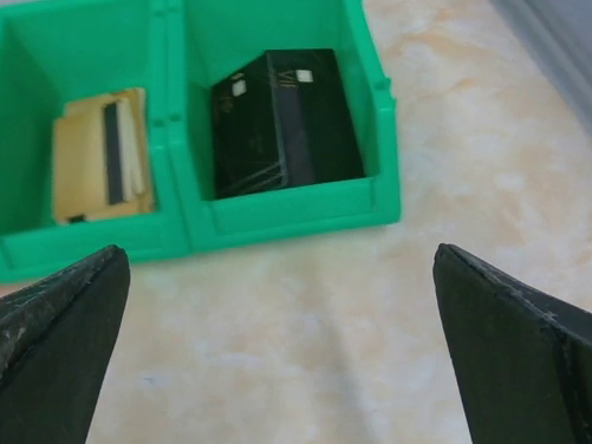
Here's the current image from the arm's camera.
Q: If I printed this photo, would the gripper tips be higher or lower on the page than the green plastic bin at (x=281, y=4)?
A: lower
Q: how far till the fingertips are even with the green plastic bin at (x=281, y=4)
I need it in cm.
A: 24.5
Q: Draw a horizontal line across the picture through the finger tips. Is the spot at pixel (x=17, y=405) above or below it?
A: below
